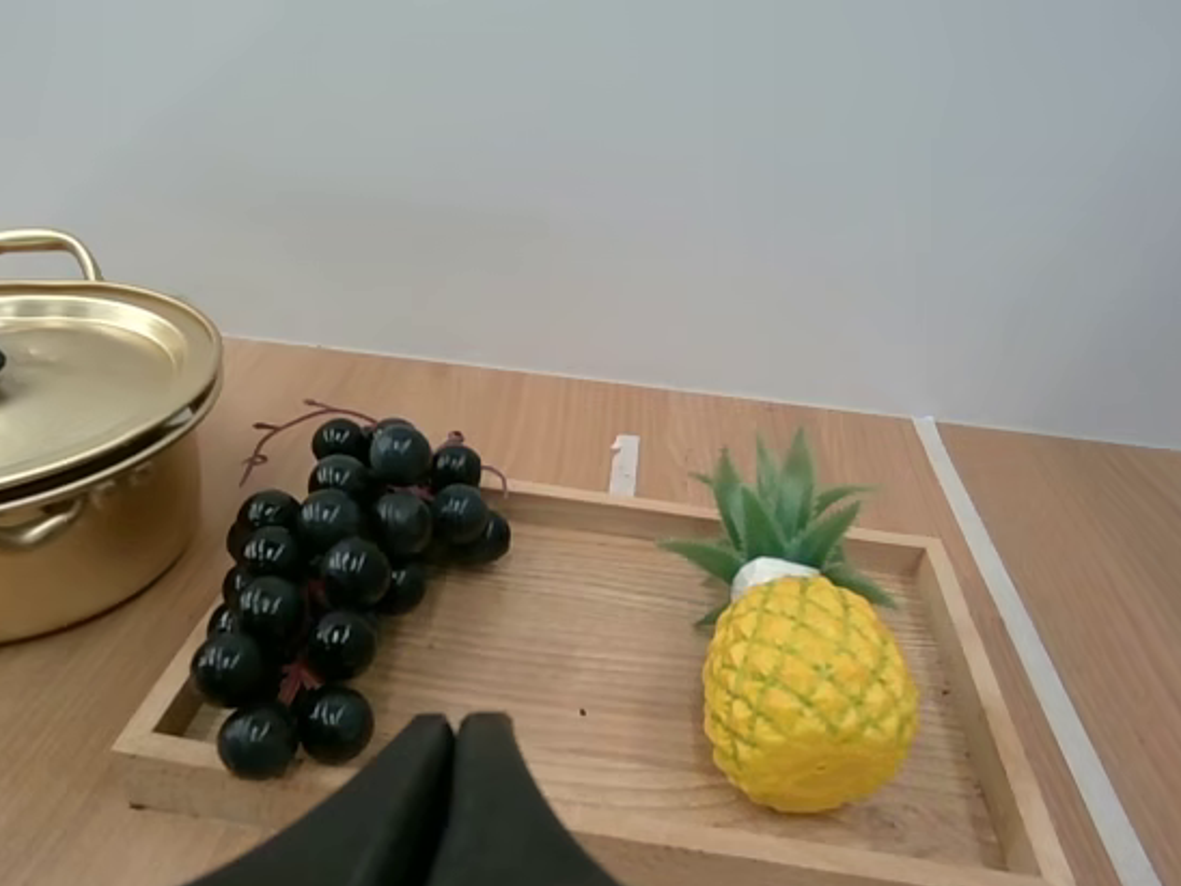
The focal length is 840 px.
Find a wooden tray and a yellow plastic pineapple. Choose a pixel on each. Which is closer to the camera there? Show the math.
Wooden tray: pixel (572, 637), depth ≈ 30.0 cm
Yellow plastic pineapple: pixel (811, 695), depth ≈ 21.4 cm
Compare the depths: 21.4 < 30.0
Closer to the camera: yellow plastic pineapple
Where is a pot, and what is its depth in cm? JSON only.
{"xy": [35, 410], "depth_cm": 27.6}
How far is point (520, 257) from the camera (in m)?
0.45
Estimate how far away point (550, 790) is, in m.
0.25
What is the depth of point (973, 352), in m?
0.45
